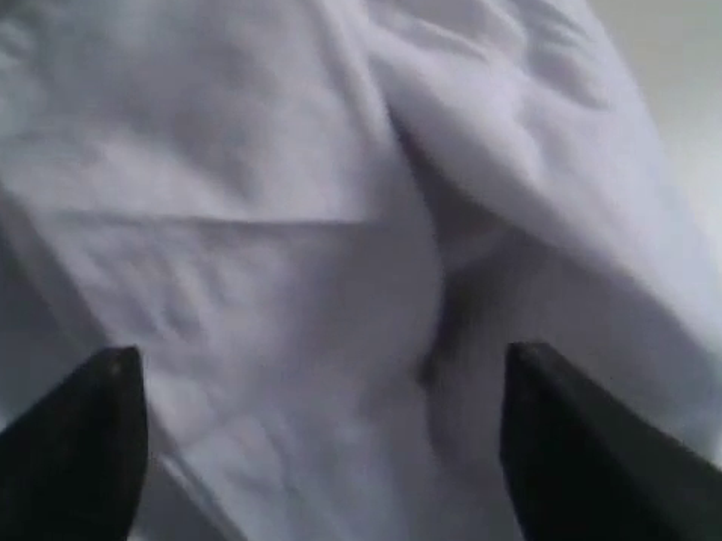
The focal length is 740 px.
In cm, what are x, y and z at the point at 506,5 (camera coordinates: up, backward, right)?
(8.0, -22.2, 4.4)

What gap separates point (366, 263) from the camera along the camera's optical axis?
0.195 metres

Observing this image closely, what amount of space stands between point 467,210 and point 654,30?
23.5 cm

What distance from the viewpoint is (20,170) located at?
0.153 metres

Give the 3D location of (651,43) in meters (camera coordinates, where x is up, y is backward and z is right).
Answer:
(0.114, -0.376, 0.146)

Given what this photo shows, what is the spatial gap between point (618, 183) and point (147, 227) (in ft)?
0.394

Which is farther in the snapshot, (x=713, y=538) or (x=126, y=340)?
(x=126, y=340)

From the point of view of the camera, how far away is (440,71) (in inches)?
7.66

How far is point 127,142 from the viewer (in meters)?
0.160

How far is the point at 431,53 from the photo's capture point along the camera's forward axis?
19.9cm

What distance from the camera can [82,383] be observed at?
0.331ft

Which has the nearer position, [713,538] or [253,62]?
[713,538]

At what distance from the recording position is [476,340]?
218 millimetres

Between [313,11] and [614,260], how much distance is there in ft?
0.307

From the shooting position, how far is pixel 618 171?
200 millimetres

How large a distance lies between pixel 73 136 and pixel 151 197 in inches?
0.85

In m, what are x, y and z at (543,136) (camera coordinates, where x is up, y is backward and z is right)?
(0.035, -0.196, 0.048)

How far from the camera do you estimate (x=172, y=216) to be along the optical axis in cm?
16.0

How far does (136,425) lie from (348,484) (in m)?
0.096

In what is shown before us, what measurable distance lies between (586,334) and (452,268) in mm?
42

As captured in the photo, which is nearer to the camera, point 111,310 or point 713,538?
point 713,538
